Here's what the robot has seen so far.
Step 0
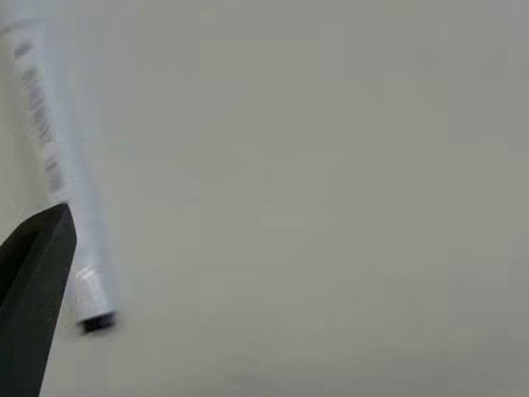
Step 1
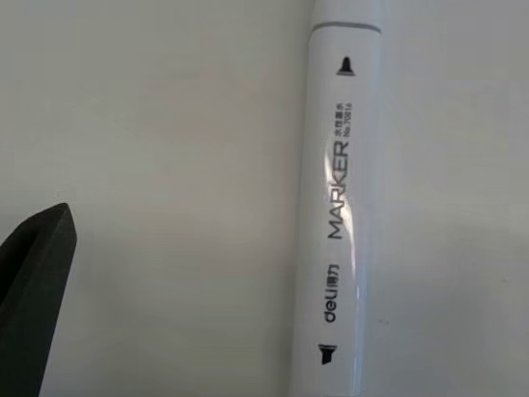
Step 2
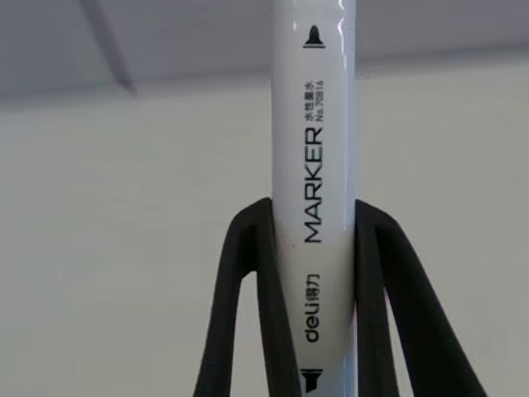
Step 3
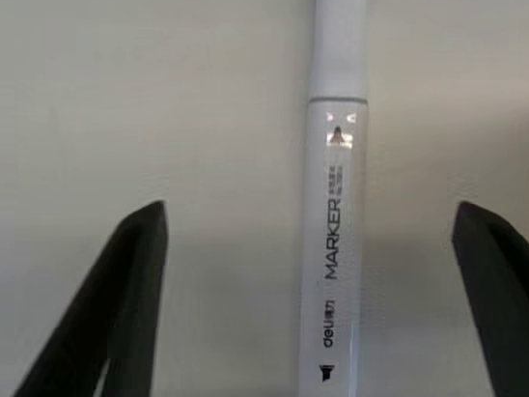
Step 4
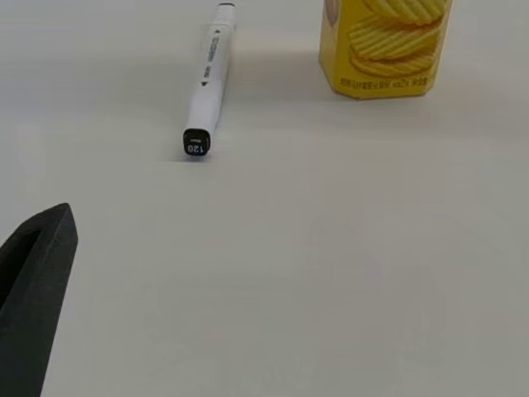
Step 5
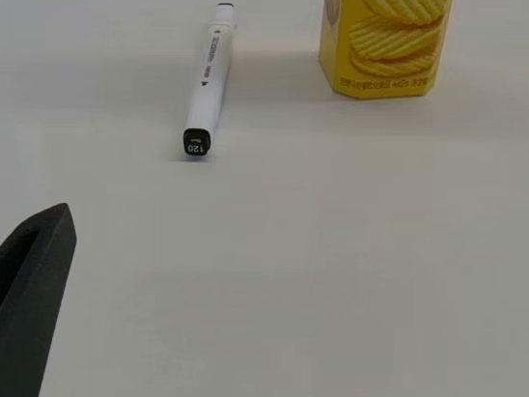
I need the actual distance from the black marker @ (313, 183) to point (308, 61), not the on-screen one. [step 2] Roughly 0.021 metres in a straight line.
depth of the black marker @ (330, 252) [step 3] Roughly 0.170 metres.
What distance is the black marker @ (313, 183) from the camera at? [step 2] 0.111 metres.
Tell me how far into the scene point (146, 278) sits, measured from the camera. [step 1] Depth: 0.151 metres.
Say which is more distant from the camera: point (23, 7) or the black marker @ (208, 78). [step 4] My answer is point (23, 7).
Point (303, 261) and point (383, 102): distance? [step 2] Roughly 0.319 metres in a straight line.
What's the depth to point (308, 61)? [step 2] Approximately 0.111 metres.
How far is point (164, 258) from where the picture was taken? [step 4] Somewhere near 0.252 metres.
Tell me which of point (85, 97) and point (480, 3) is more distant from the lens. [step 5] Point (480, 3) is further.
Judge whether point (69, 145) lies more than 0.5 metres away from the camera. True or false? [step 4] False.
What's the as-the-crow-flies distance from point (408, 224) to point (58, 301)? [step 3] I'd say 0.104 metres.
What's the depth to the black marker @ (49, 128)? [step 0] 0.247 metres from the camera.
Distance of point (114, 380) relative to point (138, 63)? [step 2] Around 0.199 metres, point to point.
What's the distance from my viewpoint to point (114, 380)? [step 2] 0.342 metres.
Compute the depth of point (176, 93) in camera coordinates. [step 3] Its depth is about 0.184 metres.
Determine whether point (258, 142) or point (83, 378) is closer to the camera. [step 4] Point (83, 378), I think.
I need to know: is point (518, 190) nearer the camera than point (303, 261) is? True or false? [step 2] False.
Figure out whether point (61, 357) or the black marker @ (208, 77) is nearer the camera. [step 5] The nearer one is point (61, 357).
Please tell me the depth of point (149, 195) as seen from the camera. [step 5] The depth is 0.284 metres.
